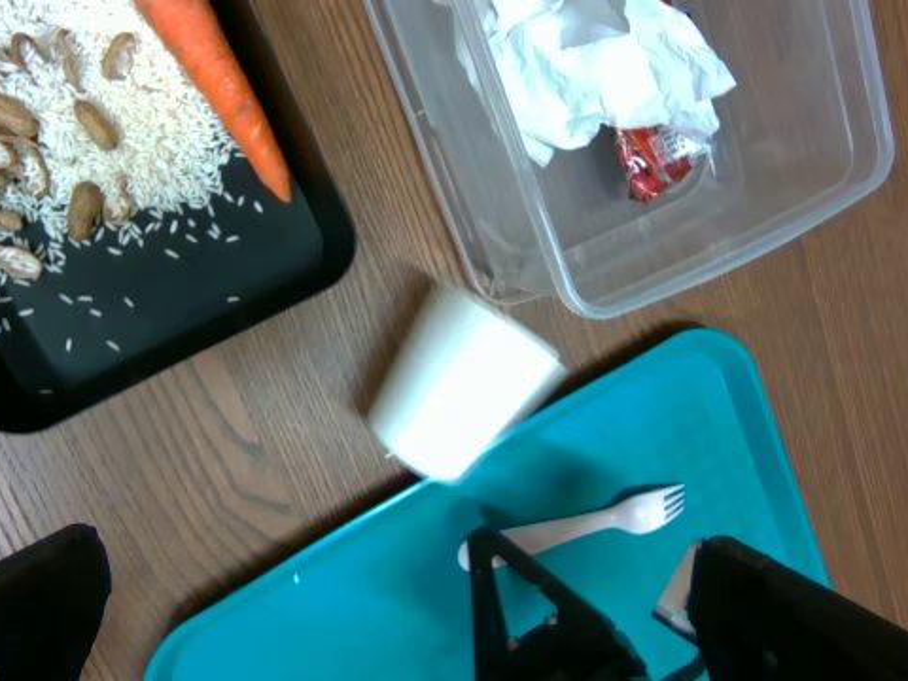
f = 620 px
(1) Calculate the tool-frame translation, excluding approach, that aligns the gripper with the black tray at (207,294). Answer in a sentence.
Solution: The alignment correction needed for the black tray at (207,294) in gripper coordinates is 9.9 cm to the left and 4.5 cm down.
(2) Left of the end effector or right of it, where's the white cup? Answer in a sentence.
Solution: The white cup is positioned to the gripper's right.
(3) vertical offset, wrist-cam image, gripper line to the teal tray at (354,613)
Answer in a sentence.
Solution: In the end effector frame, the vertical misalignment between the approach axis and the teal tray at (354,613) is 22.8 cm down.
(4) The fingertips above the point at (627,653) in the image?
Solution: Yes.
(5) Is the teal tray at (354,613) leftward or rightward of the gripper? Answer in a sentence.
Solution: With respect to the fingers, the teal tray at (354,613) is located on the left.
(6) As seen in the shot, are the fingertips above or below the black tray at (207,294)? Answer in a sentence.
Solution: In the shot, the fingertips are below the black tray at (207,294).
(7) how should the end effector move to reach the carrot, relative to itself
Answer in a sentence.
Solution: Reaching the carrot means the fingers travel 9.3 cm to the left, 6.8 cm up and 23.5 cm forward.
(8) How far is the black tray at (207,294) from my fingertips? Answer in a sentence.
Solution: The black tray at (207,294) lies roughly 24.9 cm from the fingertips.
